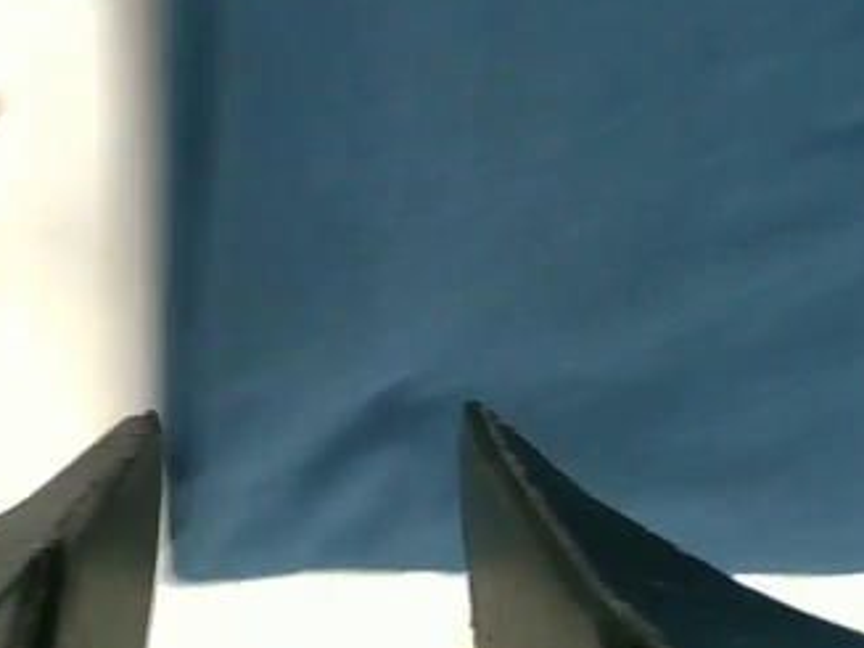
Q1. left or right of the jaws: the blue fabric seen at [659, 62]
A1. To bring the tool in line with the blue fabric, nudge it right.

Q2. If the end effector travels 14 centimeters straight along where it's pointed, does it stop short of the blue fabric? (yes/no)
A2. No.

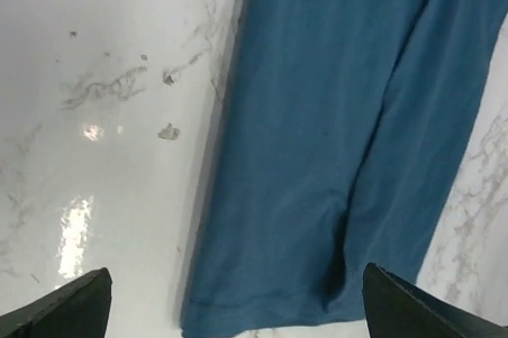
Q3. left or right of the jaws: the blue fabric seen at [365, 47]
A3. To bring the tool in line with the blue fabric, nudge it right.

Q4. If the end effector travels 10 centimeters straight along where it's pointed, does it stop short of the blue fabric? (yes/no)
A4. Yes.

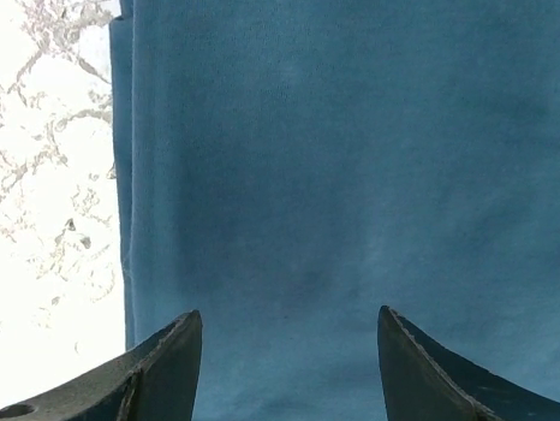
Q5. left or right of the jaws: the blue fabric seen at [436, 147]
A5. To bring the tool in line with the blue fabric, nudge it right.

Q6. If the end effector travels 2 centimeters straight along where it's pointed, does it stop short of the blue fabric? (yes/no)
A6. Yes.

